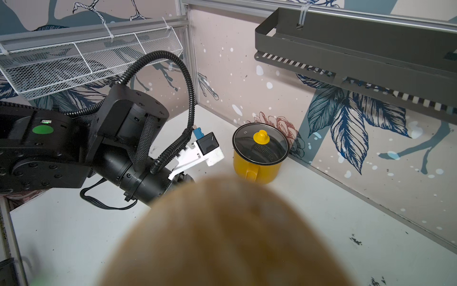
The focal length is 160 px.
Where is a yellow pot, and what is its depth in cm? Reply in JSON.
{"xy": [260, 144], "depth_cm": 48.0}
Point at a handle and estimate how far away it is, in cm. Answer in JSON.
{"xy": [253, 168], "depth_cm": 43.6}
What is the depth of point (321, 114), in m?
0.52
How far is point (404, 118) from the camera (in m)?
0.40
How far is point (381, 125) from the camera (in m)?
0.43
